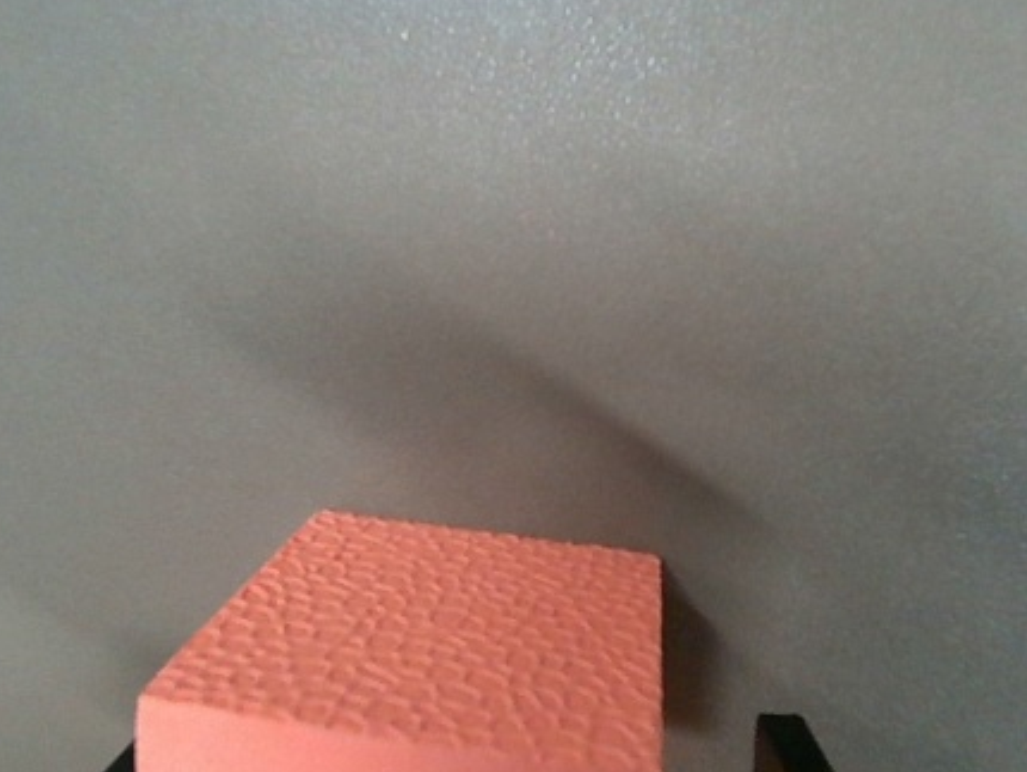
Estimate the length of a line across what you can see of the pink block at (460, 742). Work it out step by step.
Actual size ≈ 6.2 cm
Opposite edges: (139, 742), (660, 742)
Size in pixels = 660 - 139 = 521 px
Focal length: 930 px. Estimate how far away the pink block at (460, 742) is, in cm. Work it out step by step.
Distance from the camera = focal length · actual size / size in pixels = 930 · 6.2 / 521 = 11.1 cm
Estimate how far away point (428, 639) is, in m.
0.127
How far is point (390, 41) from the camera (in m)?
0.144
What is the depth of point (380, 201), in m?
0.150
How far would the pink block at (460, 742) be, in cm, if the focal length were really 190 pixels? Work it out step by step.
Distance from the camera = focal length · actual size / size in pixels = 190 · 6.2 / 521 = 2.3 cm
